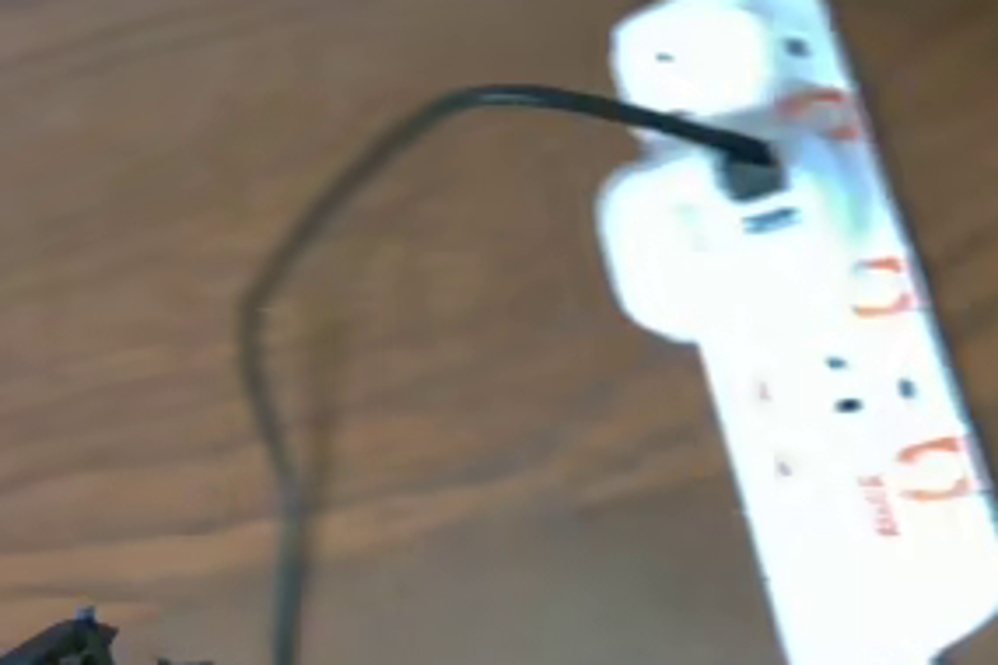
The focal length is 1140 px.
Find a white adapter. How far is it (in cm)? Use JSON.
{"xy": [768, 271], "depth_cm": 30.9}
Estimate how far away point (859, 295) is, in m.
0.335
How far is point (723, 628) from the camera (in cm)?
34.7
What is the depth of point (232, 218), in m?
0.403
